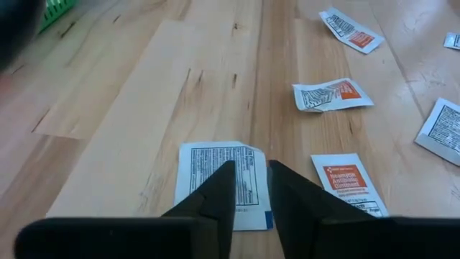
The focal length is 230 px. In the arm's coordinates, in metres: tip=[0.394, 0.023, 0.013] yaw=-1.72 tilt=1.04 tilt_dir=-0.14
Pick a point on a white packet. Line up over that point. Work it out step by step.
White packet: at (246, 176)
Where the gripper would land: (250, 192)
Gap right in the image ~ -0.001 m
Gap up in the image ~ 0.010 m
Image right, in the arm's axes = (cos(yaw), sin(yaw)) = (cos(-1.72), sin(-1.72)) = (-0.149, -0.989)
Image up, in the arm's axes = (-sin(yaw), cos(yaw)) = (0.989, -0.149)
Move = gap right * image right + gap up * image up = -0.001 * (-0.149, -0.989) + 0.010 * (0.989, -0.149) = (0.010, -0.001) m
Goal = tip + move = (0.394, 0.023) + (0.010, -0.001) = (0.404, 0.022) m
Distance to move = sqrt(0.010**2 + (-0.001)**2) = 0.010 m
Lined up before the move (within 0.02 m)? 0.010 < 0.02, so yes
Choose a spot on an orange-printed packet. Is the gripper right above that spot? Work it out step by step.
Orange-printed packet: at (343, 180)
Where the gripper would land: (250, 192)
Gap right in the image ~ 0.053 m
Gap up in the image ~ 0.008 m
Image right, in the arm's axes = (cos(yaw), sin(yaw)) = (cos(-1.72), sin(-1.72)) = (-0.149, -0.989)
Image up, in the arm's axes = (-sin(yaw), cos(yaw)) = (0.989, -0.149)
Move = gap right * image right + gap up * image up = 0.053 * (-0.149, -0.989) + 0.008 * (0.989, -0.149) = (0.000, -0.054) m
Goal = tip + move = (0.394, 0.023) + (0.000, -0.054) = (0.394, -0.031) m
Distance to move = sqrt(0.000**2 + (-0.054)**2) = 0.054 m
Lined up (within 0.02 m)? 0.054 >= 0.02, so no
